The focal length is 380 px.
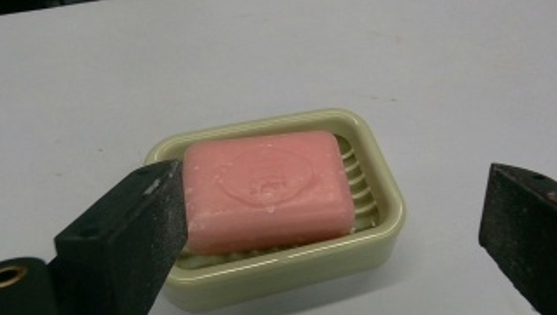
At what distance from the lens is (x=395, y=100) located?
0.870 feet

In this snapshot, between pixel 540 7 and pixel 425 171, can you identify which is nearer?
pixel 425 171

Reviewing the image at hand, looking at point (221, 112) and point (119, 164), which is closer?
point (119, 164)

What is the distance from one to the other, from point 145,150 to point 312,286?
0.131 meters

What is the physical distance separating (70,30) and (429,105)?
11.16 inches

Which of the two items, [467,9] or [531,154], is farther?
[467,9]

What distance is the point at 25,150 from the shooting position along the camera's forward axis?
0.239 metres

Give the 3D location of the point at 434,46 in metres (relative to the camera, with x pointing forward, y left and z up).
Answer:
(0.300, -0.126, 0.090)

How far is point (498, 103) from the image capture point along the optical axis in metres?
0.264

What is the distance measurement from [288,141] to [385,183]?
5.3 cm

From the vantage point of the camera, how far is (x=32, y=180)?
0.745ft

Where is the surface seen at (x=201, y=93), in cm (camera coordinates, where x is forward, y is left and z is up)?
(26.8, 5.4, 4.5)

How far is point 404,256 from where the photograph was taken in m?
0.198

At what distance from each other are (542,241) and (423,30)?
0.278 meters

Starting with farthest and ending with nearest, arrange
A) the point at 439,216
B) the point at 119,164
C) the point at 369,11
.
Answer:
the point at 369,11 → the point at 119,164 → the point at 439,216

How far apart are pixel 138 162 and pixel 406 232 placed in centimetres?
16.3

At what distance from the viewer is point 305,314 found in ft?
0.597

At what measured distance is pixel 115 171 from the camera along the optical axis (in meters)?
0.230

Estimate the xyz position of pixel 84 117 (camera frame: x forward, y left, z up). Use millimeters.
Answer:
(255, 128, 26)

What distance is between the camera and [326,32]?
0.310 m

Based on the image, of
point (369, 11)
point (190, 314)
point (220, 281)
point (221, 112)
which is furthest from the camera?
point (369, 11)

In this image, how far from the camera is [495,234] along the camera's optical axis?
0.088 m

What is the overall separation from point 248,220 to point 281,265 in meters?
0.025
